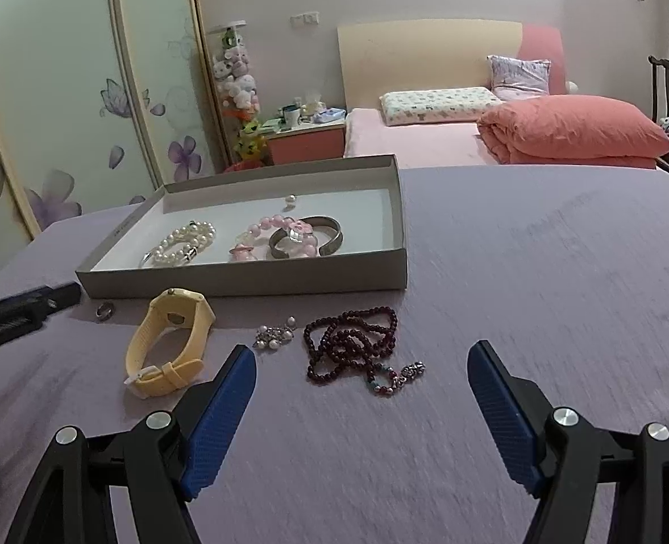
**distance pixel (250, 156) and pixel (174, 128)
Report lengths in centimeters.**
57 cm

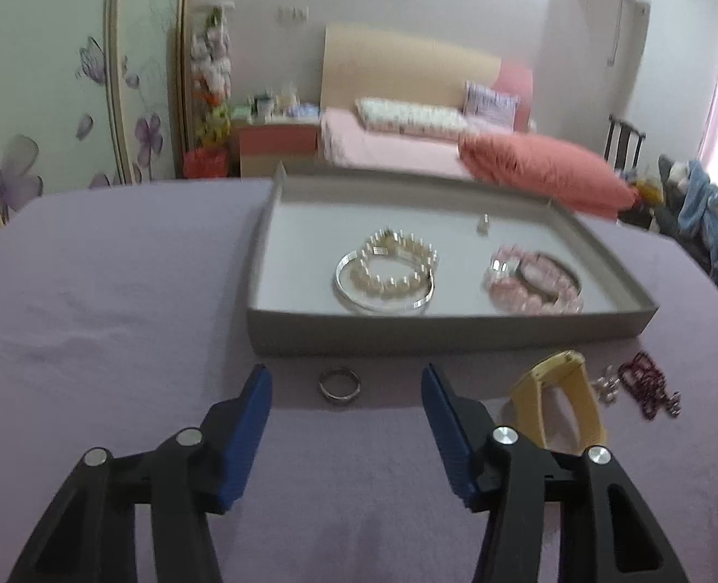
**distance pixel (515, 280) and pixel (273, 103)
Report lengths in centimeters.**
189 cm

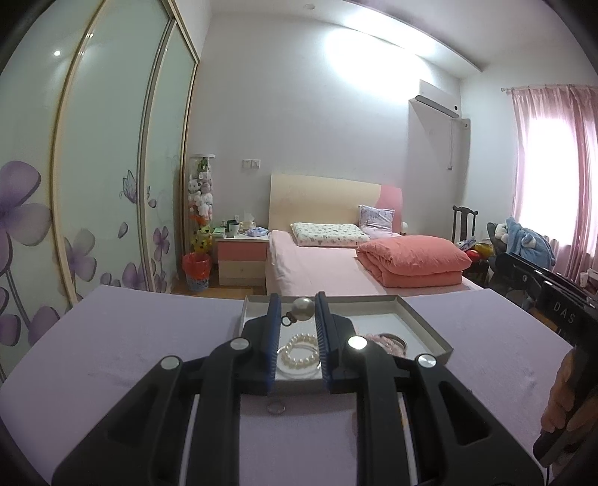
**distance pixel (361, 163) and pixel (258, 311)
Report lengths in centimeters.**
225 cm

